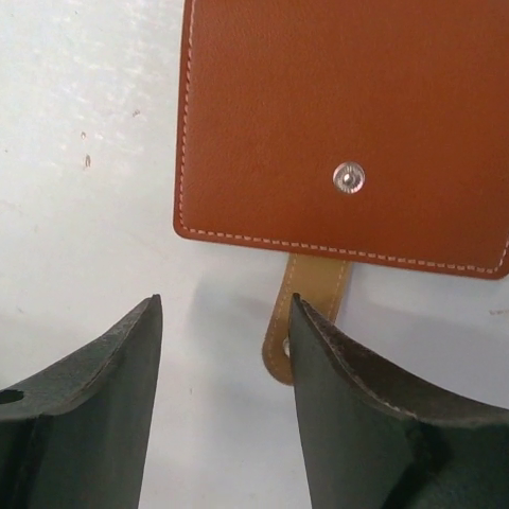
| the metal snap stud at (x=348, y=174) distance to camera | 131 mm |
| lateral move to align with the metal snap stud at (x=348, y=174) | right: 36 mm |
